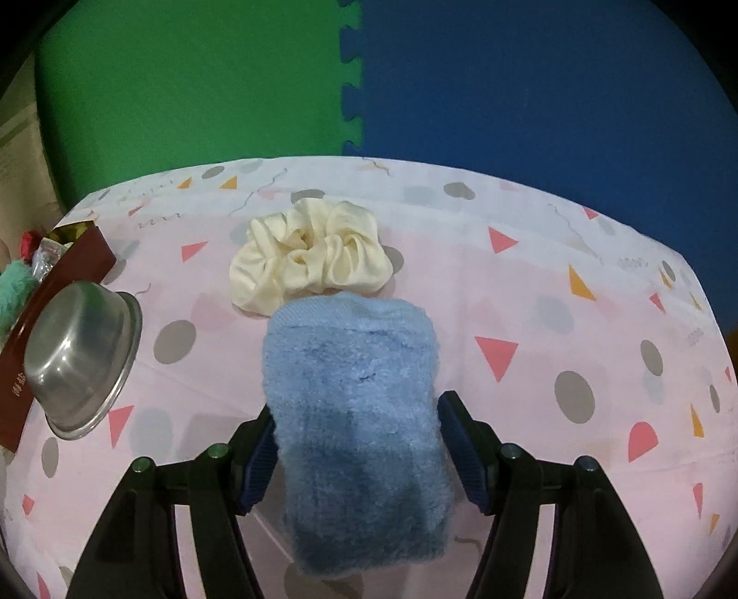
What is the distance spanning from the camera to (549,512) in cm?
8.6

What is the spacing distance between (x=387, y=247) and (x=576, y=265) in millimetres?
162

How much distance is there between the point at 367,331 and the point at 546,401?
0.102 meters

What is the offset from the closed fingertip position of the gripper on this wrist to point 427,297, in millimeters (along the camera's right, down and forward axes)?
(36, -48, 34)

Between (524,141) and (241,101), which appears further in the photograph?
(241,101)

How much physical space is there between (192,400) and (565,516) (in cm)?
16.4

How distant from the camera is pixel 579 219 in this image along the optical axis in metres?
0.229

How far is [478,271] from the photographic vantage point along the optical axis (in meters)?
0.176

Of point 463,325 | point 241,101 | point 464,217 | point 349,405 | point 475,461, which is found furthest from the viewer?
point 241,101

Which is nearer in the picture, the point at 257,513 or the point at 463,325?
the point at 257,513

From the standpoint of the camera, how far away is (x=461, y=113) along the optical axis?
0.751ft

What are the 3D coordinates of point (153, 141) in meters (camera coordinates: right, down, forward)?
(-0.340, -0.284, 0.293)

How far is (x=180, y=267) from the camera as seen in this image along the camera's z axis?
18.4cm

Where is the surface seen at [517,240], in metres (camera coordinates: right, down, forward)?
(0.123, -0.063, 0.199)

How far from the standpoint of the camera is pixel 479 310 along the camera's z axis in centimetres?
15.7

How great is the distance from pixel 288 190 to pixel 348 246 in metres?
0.140

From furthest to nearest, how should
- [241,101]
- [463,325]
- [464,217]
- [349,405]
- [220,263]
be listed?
[241,101]
[464,217]
[220,263]
[463,325]
[349,405]

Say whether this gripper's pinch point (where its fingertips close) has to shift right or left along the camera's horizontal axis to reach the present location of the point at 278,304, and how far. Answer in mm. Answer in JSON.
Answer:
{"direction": "left", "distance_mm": 47}

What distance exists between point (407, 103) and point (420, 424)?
0.305 metres

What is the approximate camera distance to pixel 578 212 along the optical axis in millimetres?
236

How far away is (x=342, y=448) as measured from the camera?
0.085m

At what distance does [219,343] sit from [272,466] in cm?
8.5

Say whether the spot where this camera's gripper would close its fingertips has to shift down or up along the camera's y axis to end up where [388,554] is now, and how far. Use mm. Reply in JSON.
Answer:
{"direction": "down", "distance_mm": 39}

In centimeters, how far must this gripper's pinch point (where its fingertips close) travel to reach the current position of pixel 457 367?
4.7

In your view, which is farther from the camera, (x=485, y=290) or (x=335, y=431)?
(x=485, y=290)

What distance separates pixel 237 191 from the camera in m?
0.250

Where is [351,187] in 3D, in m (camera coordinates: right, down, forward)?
(-0.012, -0.120, 0.241)
